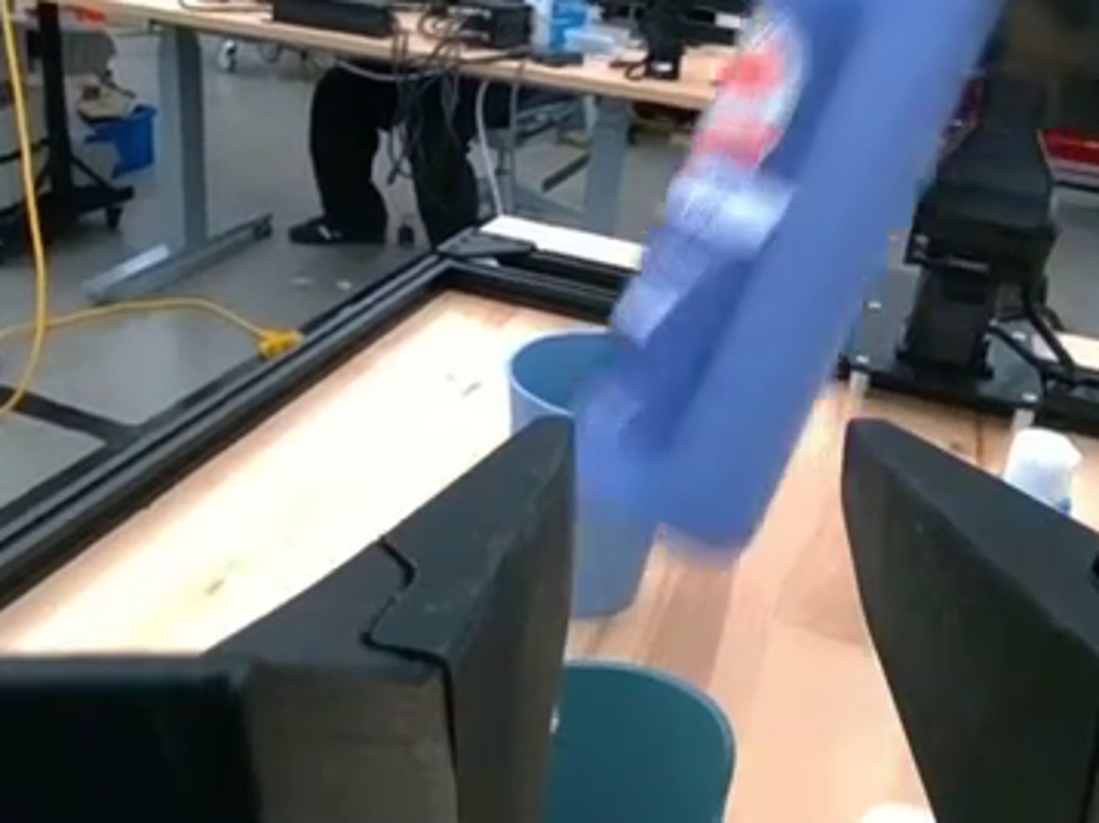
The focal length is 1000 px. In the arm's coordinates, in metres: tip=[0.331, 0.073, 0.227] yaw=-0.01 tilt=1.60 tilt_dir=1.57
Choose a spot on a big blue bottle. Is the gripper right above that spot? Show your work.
Big blue bottle: pixel (811, 161)
Going straight down, the gripper lands: below the picture
Offset right in the picture ≈ 0.023 m
Offset up in the picture ≈ 0.094 m
Picture right, in the arm's axes = (cos(yaw), sin(yaw)) = (cos(-0.01), sin(-0.01)) = (1.000, -0.010)
Picture up, in the arm's axes = (-sin(yaw), cos(yaw)) = (0.010, 1.000)
Move = offset right × picture right + offset up × picture up = 0.023 × (1.000, -0.010) + 0.094 × (0.010, 1.000) = (0.024, 0.094) m
Target = tip + move = (0.331, 0.073) + (0.024, 0.094) = (0.355, 0.167) m
Distance to move = √(0.024² + 0.094²) = 0.097 m
Lined up (within 0.02 m)? 0.097 ≥ 0.02, so no
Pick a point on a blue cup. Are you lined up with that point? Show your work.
Blue cup: pixel (560, 360)
Going straight down, the gripper lands: below the picture
Offset right in the picture ≈ -0.026 m
Offset up in the picture ≈ 0.311 m
Picture right, in the arm's axes = (cos(yaw), sin(yaw)) = (cos(-0.01), sin(-0.01)) = (1.000, -0.010)
Picture up, in the arm's axes = (-sin(yaw), cos(yaw)) = (0.010, 1.000)
Move = offset right × picture right + offset up × picture up = -0.026 × (1.000, -0.010) + 0.311 × (0.010, 1.000) = (-0.023, 0.311) m
Target = tip + move = (0.331, 0.073) + (-0.023, 0.311) = (0.308, 0.384) m
Distance to move = √((-0.023)² + 0.311²) = 0.312 m
Lined up (within 0.02 m)? 0.312 ≥ 0.02, so no
